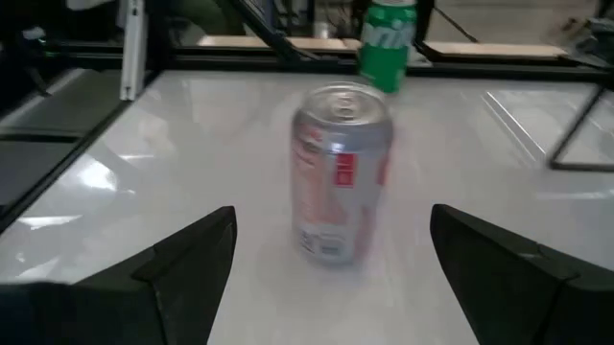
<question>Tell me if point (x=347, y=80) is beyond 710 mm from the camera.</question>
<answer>no</answer>
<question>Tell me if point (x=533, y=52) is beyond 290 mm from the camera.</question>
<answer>yes</answer>
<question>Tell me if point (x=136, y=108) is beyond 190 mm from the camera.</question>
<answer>yes</answer>
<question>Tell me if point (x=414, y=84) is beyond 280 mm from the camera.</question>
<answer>yes</answer>
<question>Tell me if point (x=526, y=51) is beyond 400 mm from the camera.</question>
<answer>yes</answer>
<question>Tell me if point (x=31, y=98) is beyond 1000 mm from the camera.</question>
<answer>no</answer>
